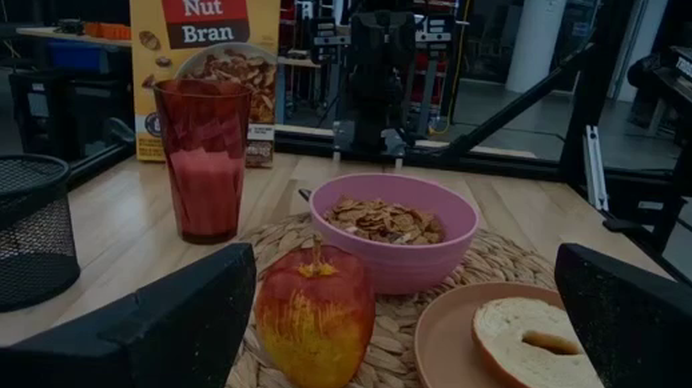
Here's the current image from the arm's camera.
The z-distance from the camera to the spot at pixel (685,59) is 29 inches.
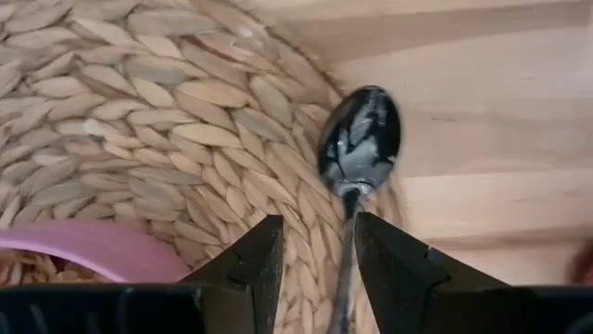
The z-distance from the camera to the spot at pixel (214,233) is 8 inches.
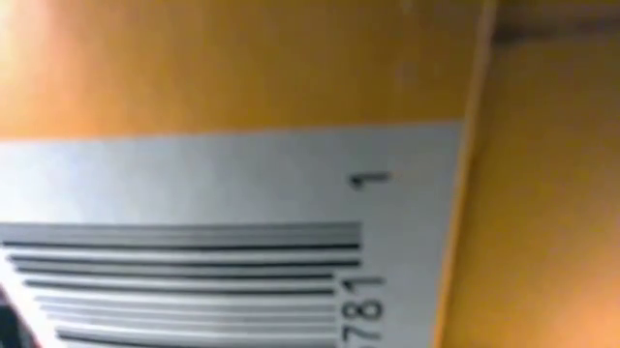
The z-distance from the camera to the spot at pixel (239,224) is 2 inches.
